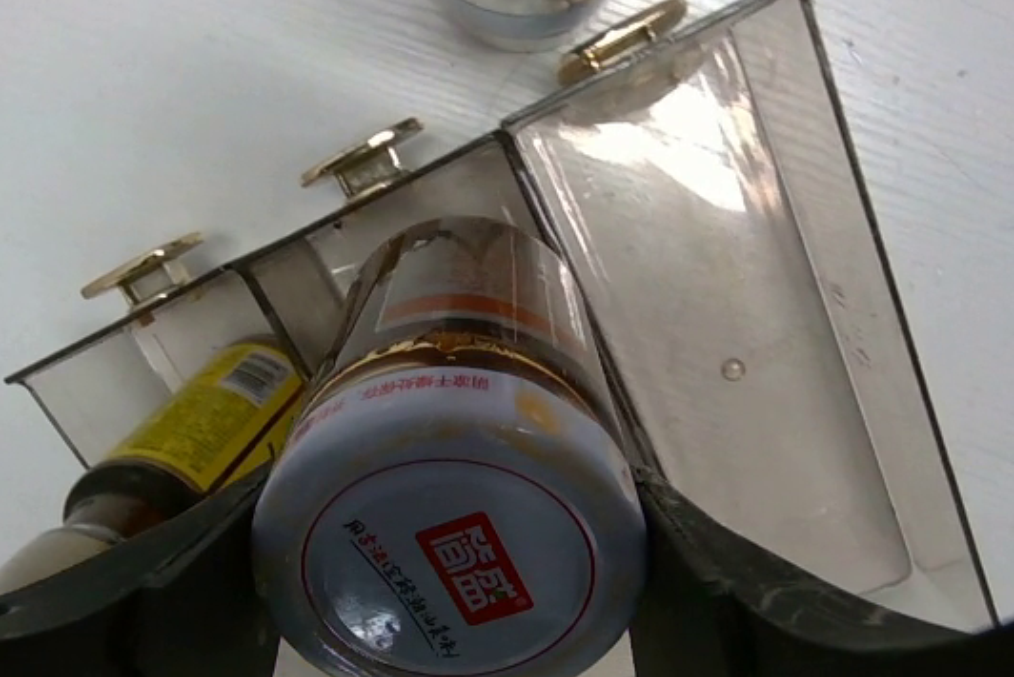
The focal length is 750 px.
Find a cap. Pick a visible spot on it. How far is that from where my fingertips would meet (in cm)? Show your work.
Where the fingertips would meet: at (458, 480), depth ≈ 14.9 cm
Cap: at (450, 536), depth ≈ 10.6 cm
Ahead = object depth - fingertip depth = 10.6 - 14.9 = -4.3 cm
Right of the fingertips ≈ 0.1 cm
Down from the fingertips ≈ 0.3 cm
Straight-line distance = sqrt(ahead^2 + right^2 + down^2) = sqrt((-4.3)^2 + 0.1^2 + 0.3^2) = 4.3 cm
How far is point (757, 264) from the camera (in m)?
0.259
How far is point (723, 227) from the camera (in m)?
0.256
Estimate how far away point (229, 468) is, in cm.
19.7
